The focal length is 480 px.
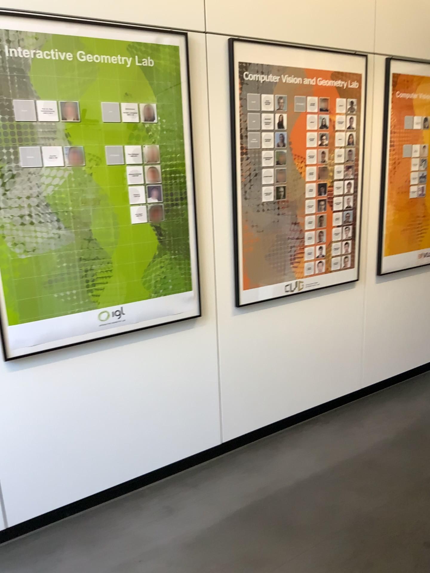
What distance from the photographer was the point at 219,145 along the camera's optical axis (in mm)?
2303

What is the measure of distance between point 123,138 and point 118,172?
0.46 feet

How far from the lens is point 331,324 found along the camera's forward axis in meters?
2.99

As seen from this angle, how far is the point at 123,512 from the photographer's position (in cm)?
223

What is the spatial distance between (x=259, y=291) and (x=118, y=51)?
1348 mm

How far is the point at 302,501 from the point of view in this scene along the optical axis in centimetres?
227

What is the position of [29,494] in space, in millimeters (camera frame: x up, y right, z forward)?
(-948, -817, 2109)

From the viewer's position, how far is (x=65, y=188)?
75.6 inches

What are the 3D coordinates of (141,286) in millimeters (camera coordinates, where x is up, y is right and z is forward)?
(-29, -335, 2189)

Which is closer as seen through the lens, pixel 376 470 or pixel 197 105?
pixel 197 105

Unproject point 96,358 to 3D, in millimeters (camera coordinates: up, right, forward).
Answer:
(-354, -534, 2164)

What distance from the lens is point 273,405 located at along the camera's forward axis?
2.84 meters

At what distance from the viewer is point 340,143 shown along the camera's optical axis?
2.71m

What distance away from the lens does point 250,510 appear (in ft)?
7.31

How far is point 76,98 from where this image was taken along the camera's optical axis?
1879 mm

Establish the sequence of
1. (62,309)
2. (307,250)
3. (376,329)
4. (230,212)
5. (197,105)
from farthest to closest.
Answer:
1. (376,329)
2. (307,250)
3. (230,212)
4. (197,105)
5. (62,309)

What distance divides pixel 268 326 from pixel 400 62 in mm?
1783

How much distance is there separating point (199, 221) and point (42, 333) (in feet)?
2.90

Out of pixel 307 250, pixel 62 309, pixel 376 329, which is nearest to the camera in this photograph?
pixel 62 309

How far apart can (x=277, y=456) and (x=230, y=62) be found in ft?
6.71

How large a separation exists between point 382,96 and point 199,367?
1926 millimetres

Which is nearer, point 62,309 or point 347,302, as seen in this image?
point 62,309

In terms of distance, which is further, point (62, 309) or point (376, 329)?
point (376, 329)
